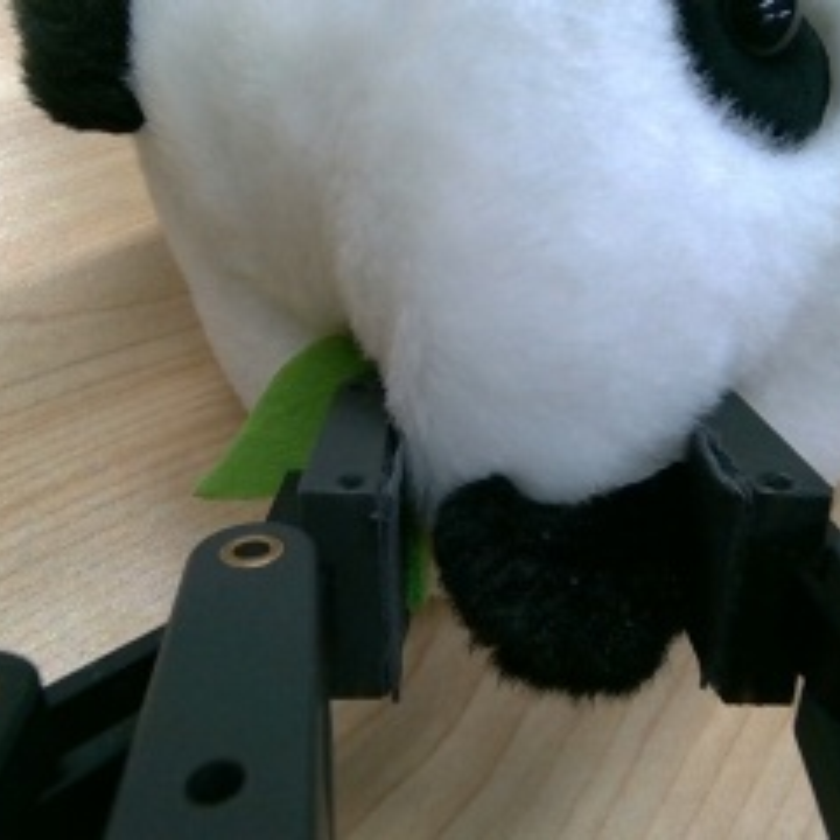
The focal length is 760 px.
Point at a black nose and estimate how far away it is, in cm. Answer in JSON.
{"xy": [558, 596], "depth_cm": 8.0}
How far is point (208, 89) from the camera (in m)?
0.086
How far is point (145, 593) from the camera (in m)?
0.116
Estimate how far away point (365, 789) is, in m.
0.110
